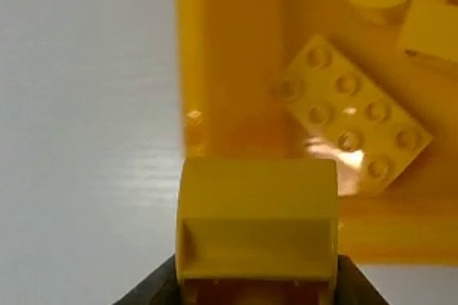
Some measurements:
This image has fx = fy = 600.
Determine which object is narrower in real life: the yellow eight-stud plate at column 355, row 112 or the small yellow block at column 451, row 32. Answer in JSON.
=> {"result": "small yellow block"}
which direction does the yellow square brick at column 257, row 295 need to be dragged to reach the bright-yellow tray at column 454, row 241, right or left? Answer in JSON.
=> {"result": "right"}
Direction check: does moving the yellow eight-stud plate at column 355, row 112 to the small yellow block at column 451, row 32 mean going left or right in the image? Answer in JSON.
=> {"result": "right"}
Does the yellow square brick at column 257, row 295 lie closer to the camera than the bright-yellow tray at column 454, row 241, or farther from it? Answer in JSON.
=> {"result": "closer"}
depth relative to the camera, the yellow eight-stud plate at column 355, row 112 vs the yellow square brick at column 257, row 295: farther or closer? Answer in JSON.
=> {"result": "farther"}
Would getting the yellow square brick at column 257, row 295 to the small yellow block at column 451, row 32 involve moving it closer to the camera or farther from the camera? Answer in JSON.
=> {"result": "farther"}
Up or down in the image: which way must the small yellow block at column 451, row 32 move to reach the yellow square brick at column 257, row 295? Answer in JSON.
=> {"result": "down"}
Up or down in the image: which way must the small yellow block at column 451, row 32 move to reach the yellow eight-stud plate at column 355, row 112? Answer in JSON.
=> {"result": "down"}
